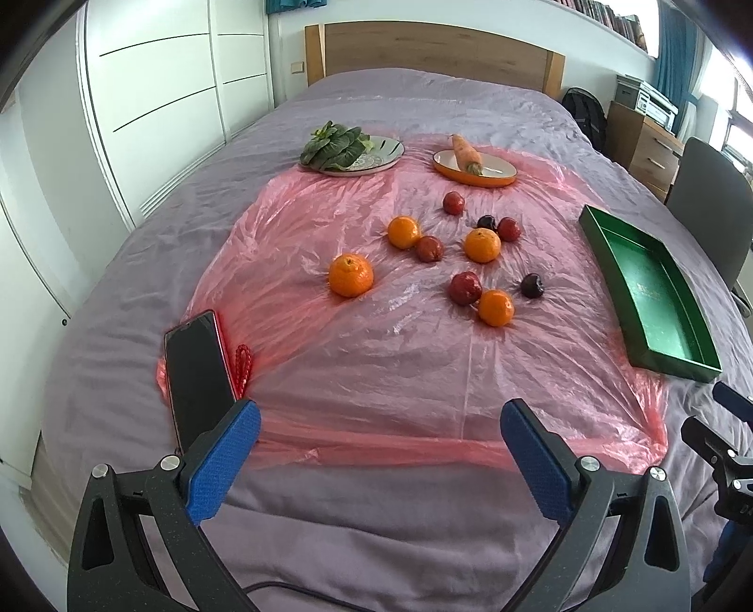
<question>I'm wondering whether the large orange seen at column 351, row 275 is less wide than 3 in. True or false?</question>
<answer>true</answer>
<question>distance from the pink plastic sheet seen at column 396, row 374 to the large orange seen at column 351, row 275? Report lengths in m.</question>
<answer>0.106 m</answer>
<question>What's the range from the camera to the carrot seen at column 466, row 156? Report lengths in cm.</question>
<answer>45.4 cm</answer>
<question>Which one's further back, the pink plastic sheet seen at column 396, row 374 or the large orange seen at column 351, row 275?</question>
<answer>the large orange</answer>
